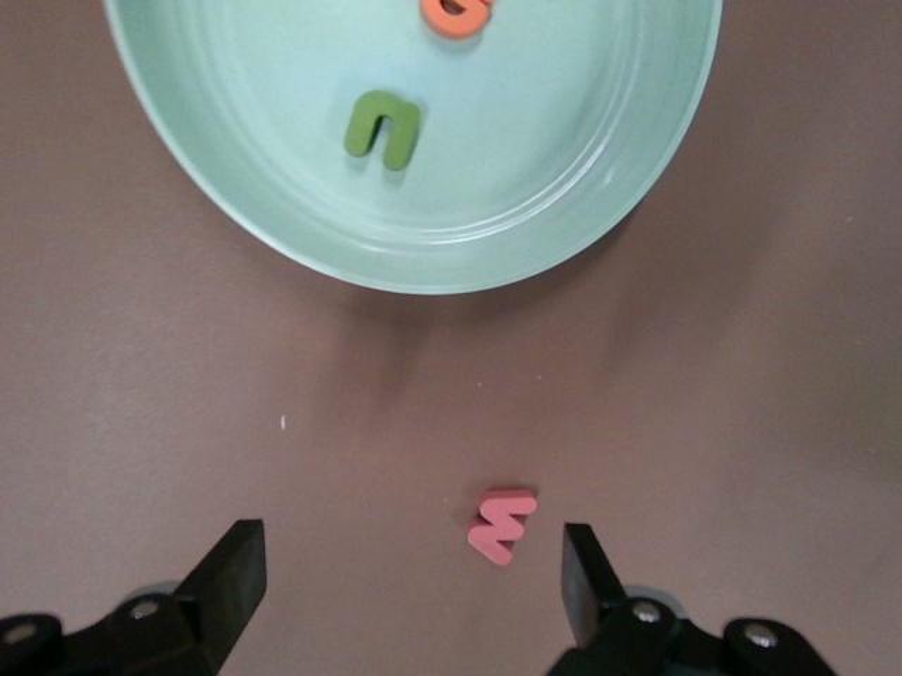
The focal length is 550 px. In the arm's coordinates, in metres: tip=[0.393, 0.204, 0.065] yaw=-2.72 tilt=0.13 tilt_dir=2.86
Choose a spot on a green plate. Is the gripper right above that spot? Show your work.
Green plate: pixel (555, 113)
Where the gripper would land: (410, 444)
Gap right in the image ≈ 0.058 m
Gap up in the image ≈ 0.134 m
Image right, in the arm's axes = (cos(yaw), sin(yaw)) = (cos(-2.72), sin(-2.72)) = (-0.912, -0.409)
Image up, in the arm's axes = (-sin(yaw), cos(yaw)) = (0.409, -0.912)
Move = gap right × image right + gap up × image up = 0.058 × (-0.912, -0.409) + 0.134 × (0.409, -0.912) = (0.002, -0.146) m
Target = tip + move = (0.393, 0.204) + (0.002, -0.146) = (0.395, 0.058) m
Length of the move = √(0.002² + (-0.146)²) = 0.146 m
Lined up (within 0.02 m)? 0.146 ≥ 0.02, so no
